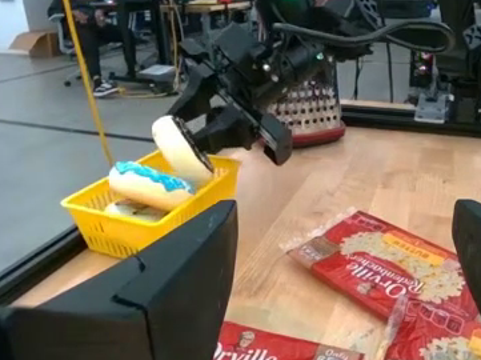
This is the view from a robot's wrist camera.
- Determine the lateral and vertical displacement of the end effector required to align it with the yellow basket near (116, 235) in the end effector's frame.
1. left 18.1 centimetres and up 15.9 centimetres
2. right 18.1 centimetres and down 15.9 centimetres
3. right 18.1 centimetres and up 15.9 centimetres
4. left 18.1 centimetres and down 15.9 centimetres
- 4
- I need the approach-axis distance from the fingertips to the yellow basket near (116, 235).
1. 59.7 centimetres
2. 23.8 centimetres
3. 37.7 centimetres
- 2
